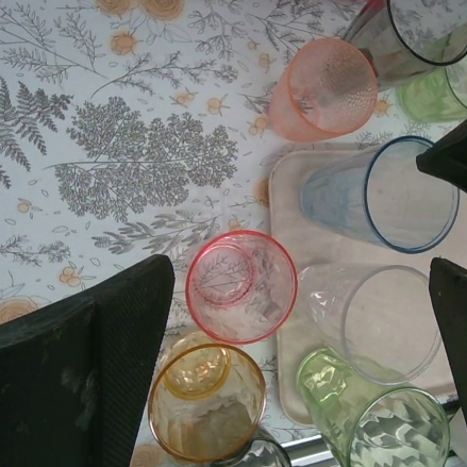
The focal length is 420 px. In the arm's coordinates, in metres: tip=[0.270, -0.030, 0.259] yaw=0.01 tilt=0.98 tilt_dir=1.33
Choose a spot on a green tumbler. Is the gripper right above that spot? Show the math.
Green tumbler: pixel (374, 424)
Spot straight below the gripper: (209, 249)
Offset right in the image ~ 0.097 m
Offset up in the image ~ -0.118 m
Image right, in the arm's axes = (cos(yaw), sin(yaw)) = (cos(0.01), sin(0.01)) = (1.000, 0.010)
Image up, in the arm's axes = (-sin(yaw), cos(yaw)) = (-0.010, 1.000)
Move = offset right * image right + offset up * image up = 0.097 * (1.000, 0.010) + (-0.118) * (-0.010, 1.000) = (0.098, -0.117) m
Target = tip + move = (0.270, -0.030) + (0.098, -0.117) = (0.368, -0.147) m
Length of the move = sqrt(0.098**2 + (-0.117)**2) = 0.153 m
Lined up (within 0.02 m)? 0.153 >= 0.02, so no
